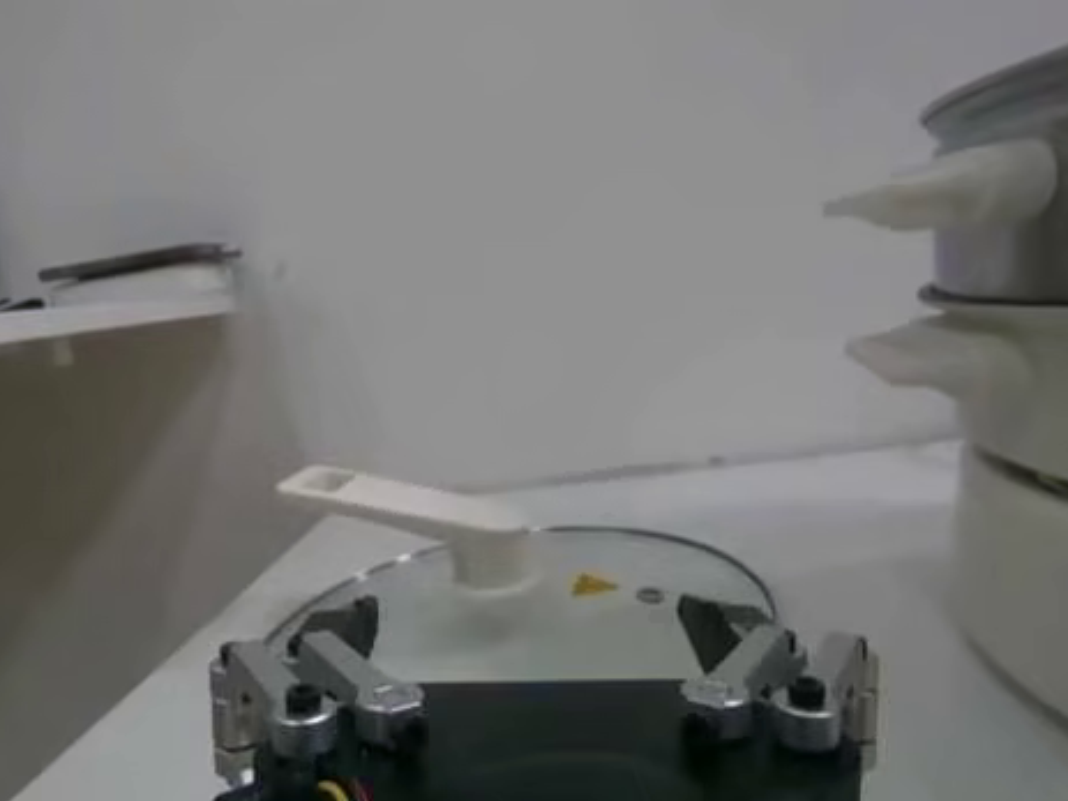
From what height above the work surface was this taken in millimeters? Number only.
188
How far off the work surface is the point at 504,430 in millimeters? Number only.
55
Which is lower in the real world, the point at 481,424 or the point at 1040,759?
point at 1040,759
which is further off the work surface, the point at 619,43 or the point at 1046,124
point at 619,43
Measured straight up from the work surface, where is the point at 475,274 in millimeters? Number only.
194
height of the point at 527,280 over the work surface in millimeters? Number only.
182
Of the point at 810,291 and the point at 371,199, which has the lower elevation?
point at 810,291
